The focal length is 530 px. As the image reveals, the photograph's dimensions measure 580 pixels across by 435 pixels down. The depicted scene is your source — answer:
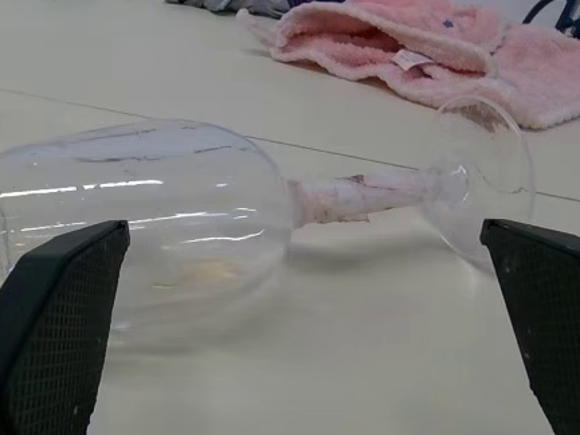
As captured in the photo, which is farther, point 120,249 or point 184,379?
point 184,379

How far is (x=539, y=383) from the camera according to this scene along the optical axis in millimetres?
89

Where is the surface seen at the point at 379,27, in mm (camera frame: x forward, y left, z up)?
(415, -70, 150)

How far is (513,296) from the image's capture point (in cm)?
9.7

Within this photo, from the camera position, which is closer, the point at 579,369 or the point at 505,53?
the point at 579,369

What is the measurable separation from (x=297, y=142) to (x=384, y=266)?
12.0 cm

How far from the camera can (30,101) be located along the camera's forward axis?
0.336m

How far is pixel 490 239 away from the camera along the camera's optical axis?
10.6 cm

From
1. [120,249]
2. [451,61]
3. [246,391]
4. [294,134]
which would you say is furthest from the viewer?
[451,61]

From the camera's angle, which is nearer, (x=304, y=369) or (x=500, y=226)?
(x=500, y=226)

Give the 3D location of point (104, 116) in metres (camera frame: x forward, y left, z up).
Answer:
(0.324, 0.117, 0.064)

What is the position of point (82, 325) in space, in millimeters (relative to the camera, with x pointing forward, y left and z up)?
(77, 31, -16)

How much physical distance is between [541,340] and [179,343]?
118 mm

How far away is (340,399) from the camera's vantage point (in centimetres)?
16.1

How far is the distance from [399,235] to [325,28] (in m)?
0.272

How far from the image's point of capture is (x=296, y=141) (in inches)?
12.38

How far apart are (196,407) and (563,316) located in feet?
0.355

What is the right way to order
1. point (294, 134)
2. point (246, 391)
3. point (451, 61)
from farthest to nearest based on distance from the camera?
point (451, 61) > point (294, 134) > point (246, 391)

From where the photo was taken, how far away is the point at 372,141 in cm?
32.1

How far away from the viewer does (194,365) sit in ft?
0.552

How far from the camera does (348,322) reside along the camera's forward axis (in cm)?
18.9

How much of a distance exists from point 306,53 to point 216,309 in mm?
292

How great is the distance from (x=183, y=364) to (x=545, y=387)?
112 mm
